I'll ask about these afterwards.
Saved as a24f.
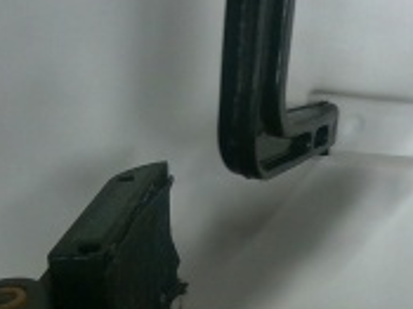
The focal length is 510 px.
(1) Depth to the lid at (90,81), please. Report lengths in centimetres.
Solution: around 12.1 cm
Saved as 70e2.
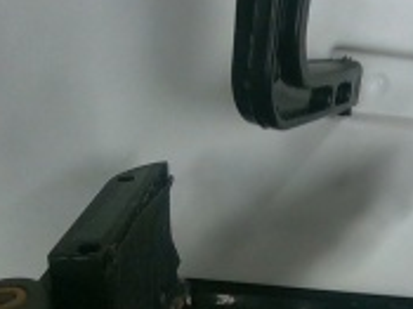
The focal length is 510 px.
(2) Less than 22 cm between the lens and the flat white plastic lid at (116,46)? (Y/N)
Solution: Y
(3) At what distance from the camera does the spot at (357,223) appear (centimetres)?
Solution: around 12.2 cm
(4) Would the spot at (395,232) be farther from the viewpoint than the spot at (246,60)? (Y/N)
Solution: Y
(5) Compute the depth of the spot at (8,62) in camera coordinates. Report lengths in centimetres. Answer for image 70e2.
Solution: around 11.9 cm
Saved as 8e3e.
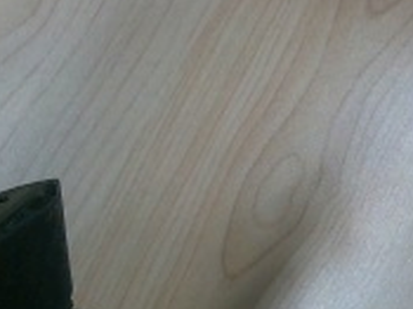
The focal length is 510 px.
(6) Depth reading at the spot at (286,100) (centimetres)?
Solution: around 16.7 cm
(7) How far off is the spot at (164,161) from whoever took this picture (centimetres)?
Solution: around 16.7 cm
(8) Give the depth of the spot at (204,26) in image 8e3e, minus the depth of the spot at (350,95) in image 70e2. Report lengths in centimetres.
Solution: 6.0 cm
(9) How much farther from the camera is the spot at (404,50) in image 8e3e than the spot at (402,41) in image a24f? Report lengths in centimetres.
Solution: 5.0 cm
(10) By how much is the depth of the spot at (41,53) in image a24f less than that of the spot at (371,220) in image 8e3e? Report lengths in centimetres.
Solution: 4.3 cm
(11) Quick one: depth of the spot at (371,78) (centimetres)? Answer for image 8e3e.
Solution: around 16.6 cm
